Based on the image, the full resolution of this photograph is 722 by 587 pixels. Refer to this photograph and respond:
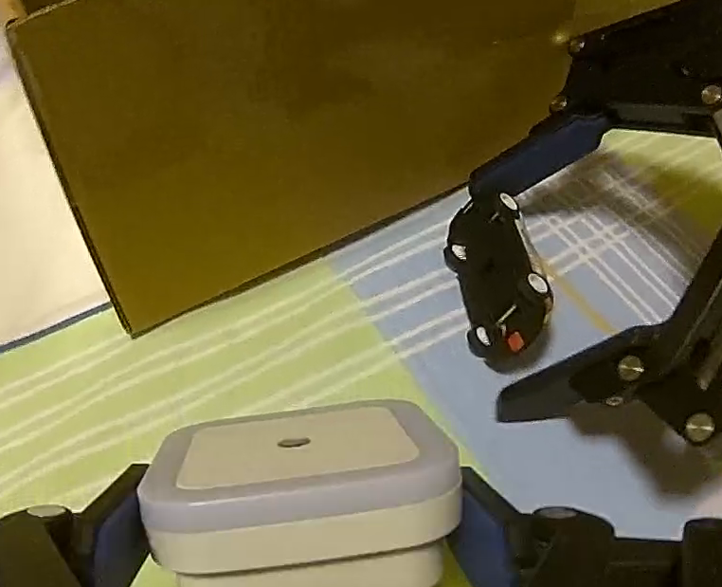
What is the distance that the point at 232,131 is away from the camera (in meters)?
0.198

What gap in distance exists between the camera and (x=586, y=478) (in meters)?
0.207

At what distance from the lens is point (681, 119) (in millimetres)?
206

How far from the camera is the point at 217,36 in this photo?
171mm

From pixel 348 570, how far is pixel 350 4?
146mm

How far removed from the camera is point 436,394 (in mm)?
227

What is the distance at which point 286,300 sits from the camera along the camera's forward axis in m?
0.250

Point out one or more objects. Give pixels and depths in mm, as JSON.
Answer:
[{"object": "car", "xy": [498, 286], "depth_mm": 230}, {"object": "white square plug-in night light", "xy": [301, 500], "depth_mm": 114}, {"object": "open cardboard box", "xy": [322, 58], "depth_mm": 195}]

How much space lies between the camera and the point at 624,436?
216 mm

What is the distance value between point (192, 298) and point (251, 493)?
0.137m

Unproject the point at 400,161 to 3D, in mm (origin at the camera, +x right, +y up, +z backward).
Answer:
(14, 47, -249)

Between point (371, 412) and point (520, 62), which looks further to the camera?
point (520, 62)

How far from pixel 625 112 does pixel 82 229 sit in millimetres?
178

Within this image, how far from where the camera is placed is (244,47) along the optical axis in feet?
0.586

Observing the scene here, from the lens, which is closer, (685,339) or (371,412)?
(371,412)

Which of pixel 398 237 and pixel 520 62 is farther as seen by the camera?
pixel 398 237

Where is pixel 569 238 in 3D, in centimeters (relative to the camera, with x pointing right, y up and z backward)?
(8.2, 2.2, -27.0)

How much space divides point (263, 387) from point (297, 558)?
0.376ft
